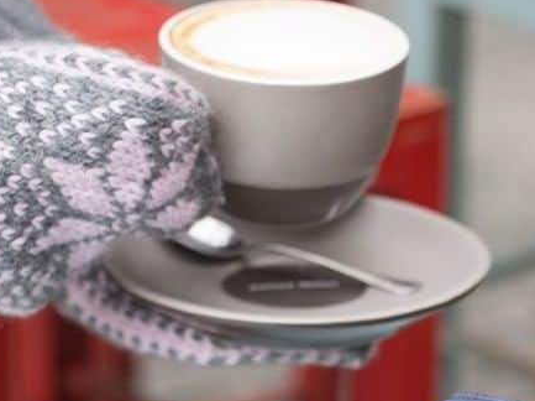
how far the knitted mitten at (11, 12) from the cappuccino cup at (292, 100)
0.22 metres
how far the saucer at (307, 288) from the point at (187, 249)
0.05 metres
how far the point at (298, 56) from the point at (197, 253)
0.10 metres
